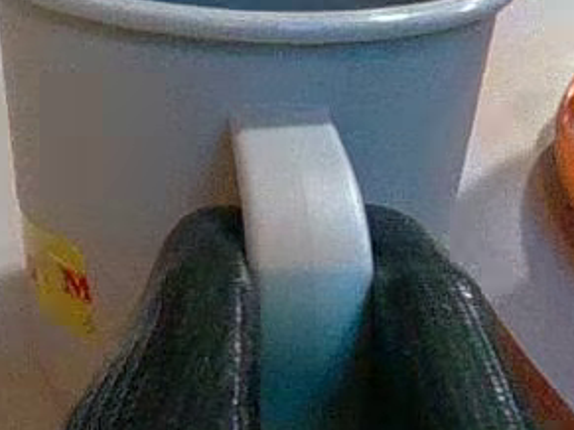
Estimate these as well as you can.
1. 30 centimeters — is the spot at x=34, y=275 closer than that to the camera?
yes
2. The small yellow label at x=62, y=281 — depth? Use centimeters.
13.2
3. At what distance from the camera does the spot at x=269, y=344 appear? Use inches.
3.1
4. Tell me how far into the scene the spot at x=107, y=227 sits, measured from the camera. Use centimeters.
11.8
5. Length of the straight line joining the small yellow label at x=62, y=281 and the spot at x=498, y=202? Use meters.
0.130
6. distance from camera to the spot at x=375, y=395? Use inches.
3.0
